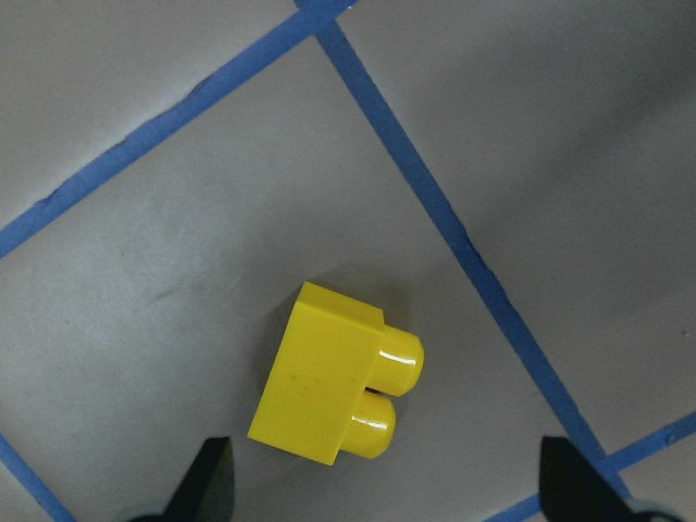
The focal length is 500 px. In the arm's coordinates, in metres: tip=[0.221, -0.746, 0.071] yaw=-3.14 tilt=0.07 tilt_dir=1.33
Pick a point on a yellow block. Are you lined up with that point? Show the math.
Yellow block: pixel (322, 407)
Where the gripper would land: (384, 385)
Gap right in the picture ~ -0.025 m
Gap up in the picture ~ -0.006 m
Picture right, in the arm's axes = (cos(yaw), sin(yaw)) = (cos(-3.14), sin(-3.14)) = (-1.000, -0.002)
Picture up, in the arm's axes = (-sin(yaw), cos(yaw)) = (0.002, -1.000)
Move = gap right * picture right + gap up * picture up = -0.025 * (-1.000, -0.002) + (-0.006) * (0.002, -1.000) = (0.025, 0.006) m
Target = tip + move = (0.221, -0.746) + (0.025, 0.006) = (0.246, -0.740) m
Length of the move = sqrt(0.025**2 + 0.006**2) = 0.026 m
Lined up (within 0.02 m)? 0.026 >= 0.02, so no
